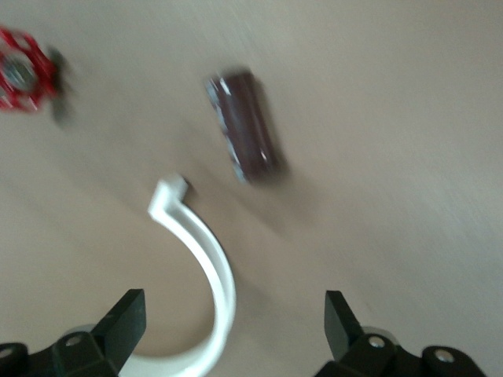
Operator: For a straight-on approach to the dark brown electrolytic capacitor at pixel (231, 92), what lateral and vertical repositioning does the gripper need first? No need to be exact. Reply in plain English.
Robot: Needs 0 cm left and 12 cm up to point at the dark brown electrolytic capacitor.
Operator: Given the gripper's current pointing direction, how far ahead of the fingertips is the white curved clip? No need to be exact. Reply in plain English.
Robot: It's 4 cm.
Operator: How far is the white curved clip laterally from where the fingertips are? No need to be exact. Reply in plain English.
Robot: That's 5 cm left.
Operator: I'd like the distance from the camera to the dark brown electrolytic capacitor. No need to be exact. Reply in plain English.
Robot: It's 17 cm away.
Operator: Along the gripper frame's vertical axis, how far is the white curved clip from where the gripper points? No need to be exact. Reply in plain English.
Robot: Move 5 cm up.
